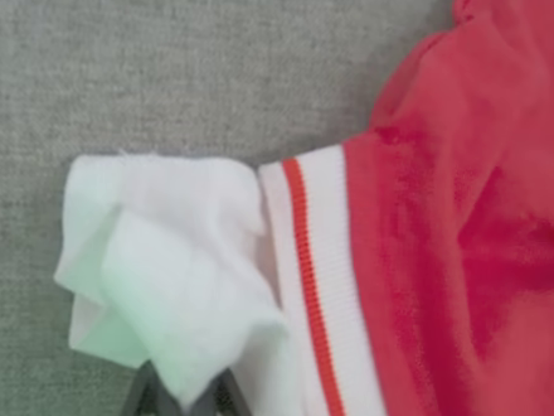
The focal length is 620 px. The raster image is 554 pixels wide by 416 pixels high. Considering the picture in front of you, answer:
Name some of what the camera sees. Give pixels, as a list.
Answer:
- bunched white sleeve (166, 261)

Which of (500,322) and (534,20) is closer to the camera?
(500,322)

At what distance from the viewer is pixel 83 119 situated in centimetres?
14.4

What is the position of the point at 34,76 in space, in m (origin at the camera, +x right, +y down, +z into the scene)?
(-0.056, -0.031, 0.143)

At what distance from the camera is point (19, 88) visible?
0.461ft

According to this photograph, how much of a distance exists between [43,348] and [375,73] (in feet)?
0.360

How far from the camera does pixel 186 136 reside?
0.151m

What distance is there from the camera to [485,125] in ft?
0.547

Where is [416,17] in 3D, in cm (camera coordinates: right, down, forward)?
(3.7, -5.2, 18.4)

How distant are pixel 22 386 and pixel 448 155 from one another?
0.110 metres

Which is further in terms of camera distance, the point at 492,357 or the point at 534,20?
the point at 534,20

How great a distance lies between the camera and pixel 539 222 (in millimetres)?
168

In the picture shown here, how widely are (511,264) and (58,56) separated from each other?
123 mm

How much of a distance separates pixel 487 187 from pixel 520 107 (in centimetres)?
2.5

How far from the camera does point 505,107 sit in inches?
6.76

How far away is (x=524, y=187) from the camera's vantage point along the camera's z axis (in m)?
0.168

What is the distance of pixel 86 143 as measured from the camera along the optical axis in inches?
5.59
